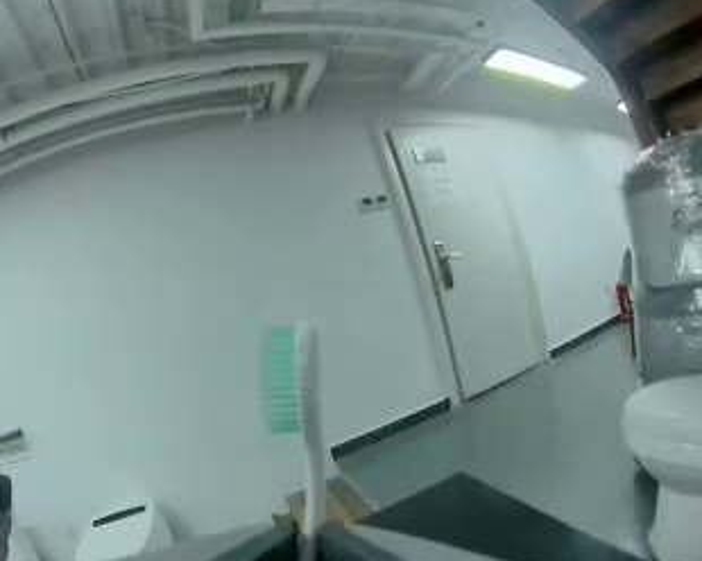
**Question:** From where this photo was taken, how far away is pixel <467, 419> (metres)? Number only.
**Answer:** 2.048

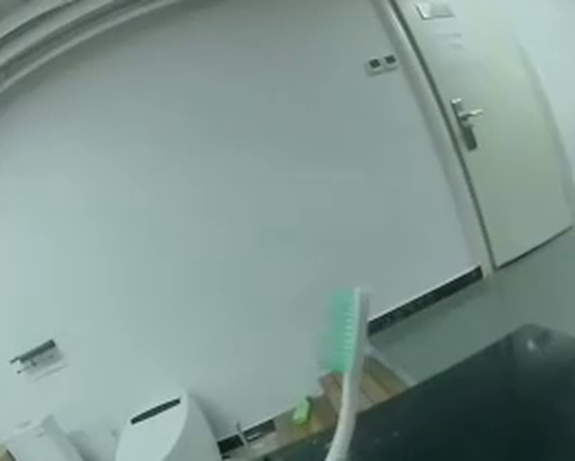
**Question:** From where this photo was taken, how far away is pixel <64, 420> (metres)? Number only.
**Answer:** 1.610

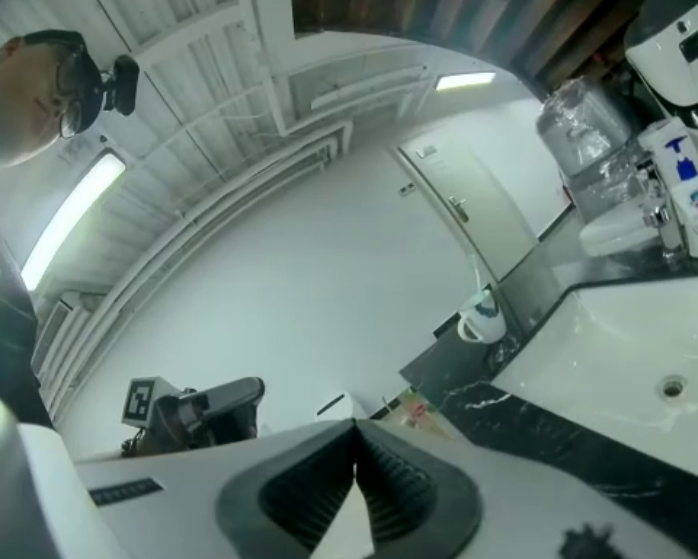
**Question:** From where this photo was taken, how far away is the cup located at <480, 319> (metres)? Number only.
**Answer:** 0.376

